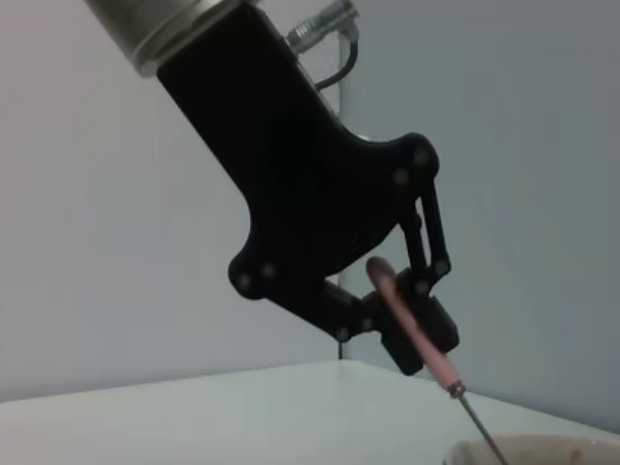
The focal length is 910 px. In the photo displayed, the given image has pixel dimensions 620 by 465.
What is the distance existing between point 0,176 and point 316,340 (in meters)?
0.36

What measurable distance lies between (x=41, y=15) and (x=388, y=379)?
46.7 centimetres

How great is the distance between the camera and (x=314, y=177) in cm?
33.0

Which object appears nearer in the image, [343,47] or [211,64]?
[211,64]

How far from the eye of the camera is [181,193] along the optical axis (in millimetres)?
926

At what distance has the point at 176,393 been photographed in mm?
863

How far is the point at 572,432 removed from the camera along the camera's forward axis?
70.3cm

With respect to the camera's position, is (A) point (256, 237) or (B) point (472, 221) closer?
(A) point (256, 237)

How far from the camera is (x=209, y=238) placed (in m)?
0.94

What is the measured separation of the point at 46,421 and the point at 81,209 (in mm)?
214

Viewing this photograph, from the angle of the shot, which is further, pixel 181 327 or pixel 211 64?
pixel 181 327

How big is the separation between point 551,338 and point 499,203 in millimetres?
129

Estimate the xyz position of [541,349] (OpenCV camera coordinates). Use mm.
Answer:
(198, 99, 768)

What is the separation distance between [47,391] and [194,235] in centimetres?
20.3

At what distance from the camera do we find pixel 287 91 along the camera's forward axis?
0.33 m

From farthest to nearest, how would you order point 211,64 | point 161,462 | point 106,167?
point 106,167, point 161,462, point 211,64

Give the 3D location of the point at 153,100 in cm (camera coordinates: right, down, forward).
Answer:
(-14.9, -12.6, 90.8)

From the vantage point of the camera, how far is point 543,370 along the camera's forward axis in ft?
2.52

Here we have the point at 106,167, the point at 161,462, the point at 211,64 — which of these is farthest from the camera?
the point at 106,167

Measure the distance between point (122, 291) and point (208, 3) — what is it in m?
0.62

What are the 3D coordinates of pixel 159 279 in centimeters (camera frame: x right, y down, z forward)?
(-14.8, 4.7, 92.2)

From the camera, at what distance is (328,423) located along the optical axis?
0.74 metres

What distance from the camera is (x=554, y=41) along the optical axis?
0.75m
